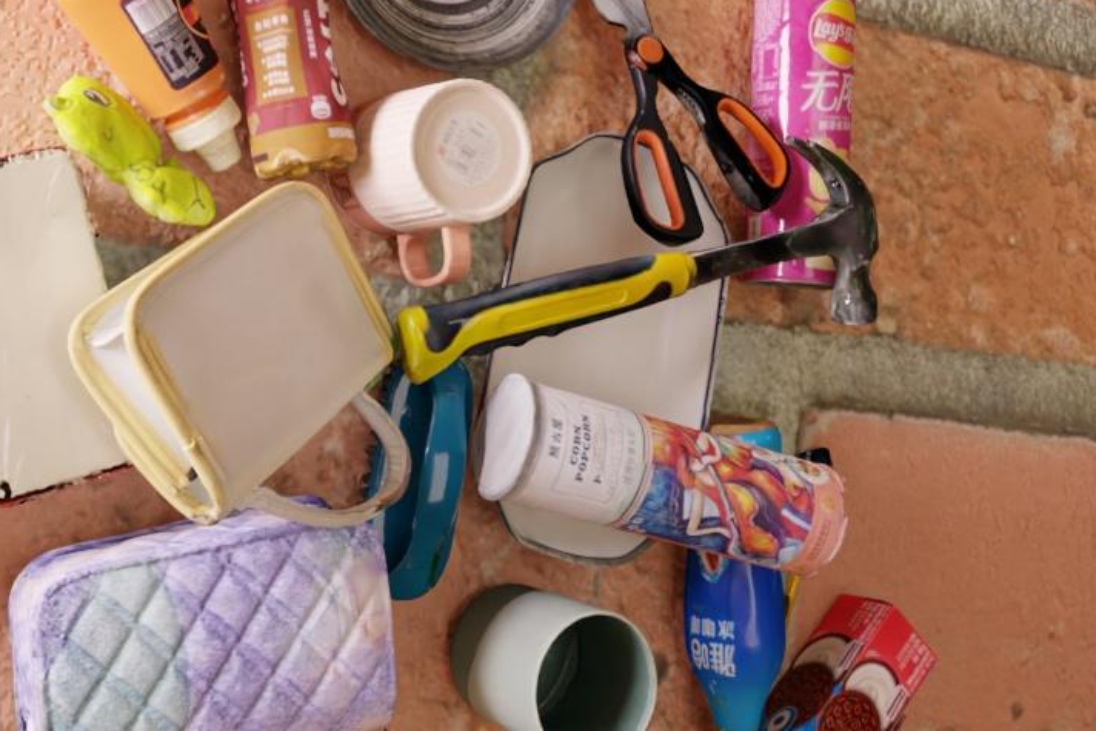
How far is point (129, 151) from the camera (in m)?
0.728
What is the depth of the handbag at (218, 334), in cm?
72.4
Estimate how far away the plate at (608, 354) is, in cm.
87.8
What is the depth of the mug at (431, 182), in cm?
79.9
